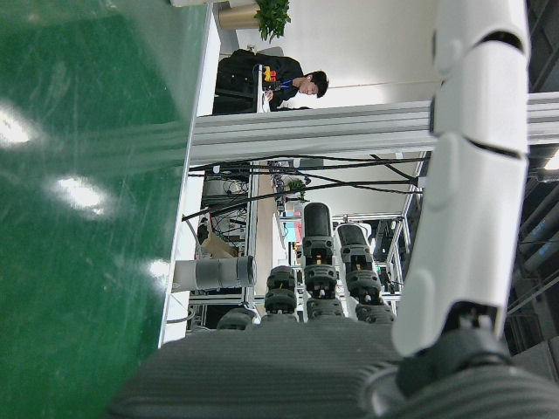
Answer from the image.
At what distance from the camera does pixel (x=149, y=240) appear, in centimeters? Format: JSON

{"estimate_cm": 24.6}

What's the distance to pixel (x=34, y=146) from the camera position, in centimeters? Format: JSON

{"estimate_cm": 14.8}

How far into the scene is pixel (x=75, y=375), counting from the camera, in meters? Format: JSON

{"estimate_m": 0.166}

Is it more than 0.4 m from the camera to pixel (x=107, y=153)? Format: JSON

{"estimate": false}

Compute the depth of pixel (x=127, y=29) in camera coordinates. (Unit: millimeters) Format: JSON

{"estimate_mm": 229}

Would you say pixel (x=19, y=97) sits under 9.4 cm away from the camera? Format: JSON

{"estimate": false}

